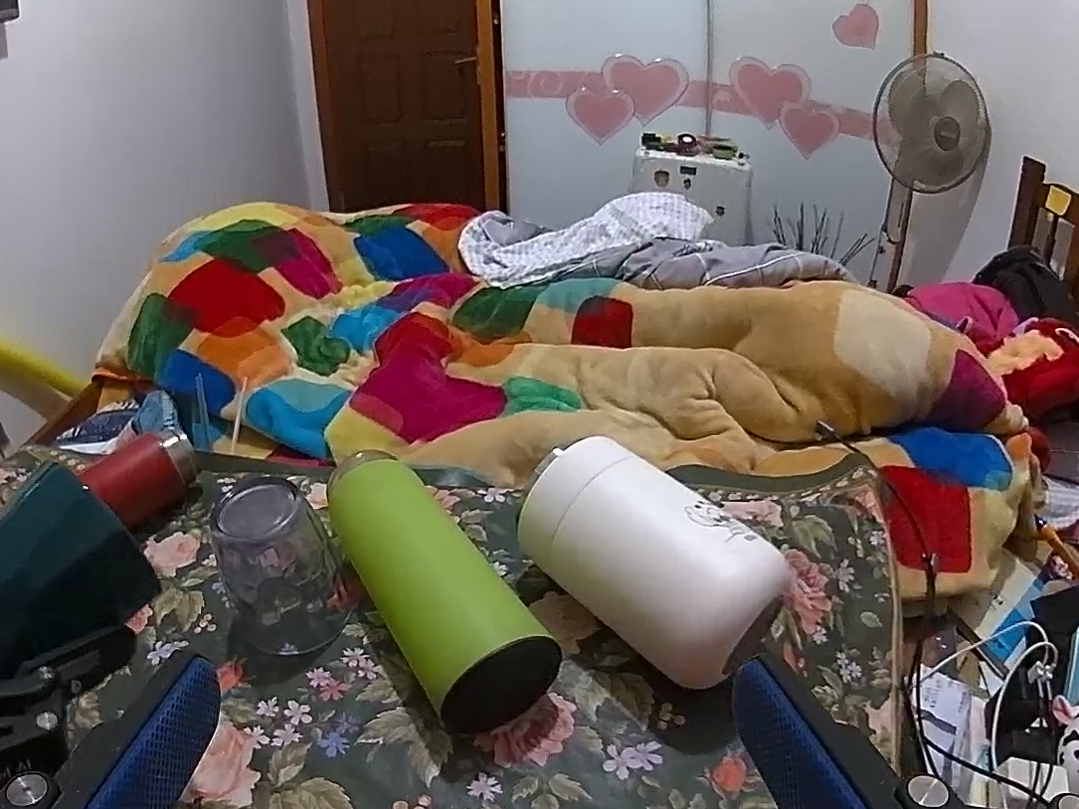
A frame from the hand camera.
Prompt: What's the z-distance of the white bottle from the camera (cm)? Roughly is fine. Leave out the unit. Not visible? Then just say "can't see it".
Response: 27

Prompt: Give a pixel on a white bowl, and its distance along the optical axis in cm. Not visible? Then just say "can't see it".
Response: can't see it

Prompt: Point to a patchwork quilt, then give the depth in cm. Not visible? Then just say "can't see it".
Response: 490,349, 77 cm

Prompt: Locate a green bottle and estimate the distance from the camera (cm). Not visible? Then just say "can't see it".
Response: 441,592, 29 cm

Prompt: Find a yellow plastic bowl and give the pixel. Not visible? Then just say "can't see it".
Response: can't see it

